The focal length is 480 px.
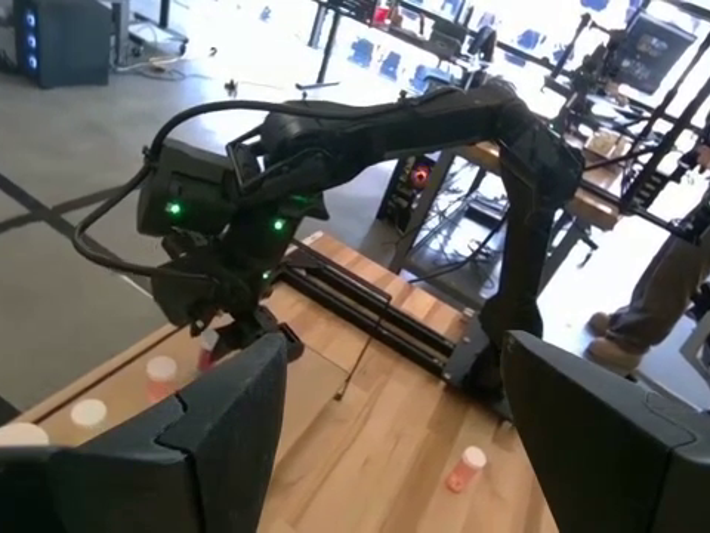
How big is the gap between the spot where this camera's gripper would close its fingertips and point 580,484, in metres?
0.045

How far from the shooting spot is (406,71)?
441.7 cm

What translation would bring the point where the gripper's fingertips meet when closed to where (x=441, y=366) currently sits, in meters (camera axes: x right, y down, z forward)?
(0.123, 0.133, 0.622)

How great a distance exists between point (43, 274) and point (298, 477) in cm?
165.8

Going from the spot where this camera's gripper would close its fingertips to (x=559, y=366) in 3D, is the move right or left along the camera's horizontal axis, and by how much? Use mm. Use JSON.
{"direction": "right", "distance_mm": 27}

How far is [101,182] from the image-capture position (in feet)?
7.767

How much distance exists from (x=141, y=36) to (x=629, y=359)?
13.670 ft

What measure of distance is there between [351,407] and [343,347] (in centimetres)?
10.8

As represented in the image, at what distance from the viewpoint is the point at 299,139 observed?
0.370 metres

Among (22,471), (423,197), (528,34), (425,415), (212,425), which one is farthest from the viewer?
(528,34)

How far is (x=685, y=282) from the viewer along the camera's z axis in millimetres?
2055

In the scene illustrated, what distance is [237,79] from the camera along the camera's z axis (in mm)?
4277

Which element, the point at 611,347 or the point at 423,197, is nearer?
the point at 423,197

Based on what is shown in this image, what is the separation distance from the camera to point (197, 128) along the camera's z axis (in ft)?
10.695

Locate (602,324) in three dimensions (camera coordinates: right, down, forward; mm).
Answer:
(1355, 320, 2616)

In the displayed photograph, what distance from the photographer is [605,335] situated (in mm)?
2447

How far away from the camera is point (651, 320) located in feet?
7.270

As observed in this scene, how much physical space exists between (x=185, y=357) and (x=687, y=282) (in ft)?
7.252

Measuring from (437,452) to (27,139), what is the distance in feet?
9.022

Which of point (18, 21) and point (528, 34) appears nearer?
point (18, 21)

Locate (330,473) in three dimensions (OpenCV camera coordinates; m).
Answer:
(-0.028, 0.238, 0.548)

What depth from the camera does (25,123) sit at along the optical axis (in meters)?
2.588

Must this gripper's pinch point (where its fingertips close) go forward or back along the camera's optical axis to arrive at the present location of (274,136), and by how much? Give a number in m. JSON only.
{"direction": "forward", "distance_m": 0.273}

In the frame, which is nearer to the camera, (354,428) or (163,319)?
(354,428)

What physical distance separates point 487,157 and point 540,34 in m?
2.405

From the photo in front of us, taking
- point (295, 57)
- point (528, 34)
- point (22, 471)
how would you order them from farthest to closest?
point (295, 57)
point (528, 34)
point (22, 471)

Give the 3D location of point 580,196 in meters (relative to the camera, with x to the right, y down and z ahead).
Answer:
(0.802, -0.250, 1.707)
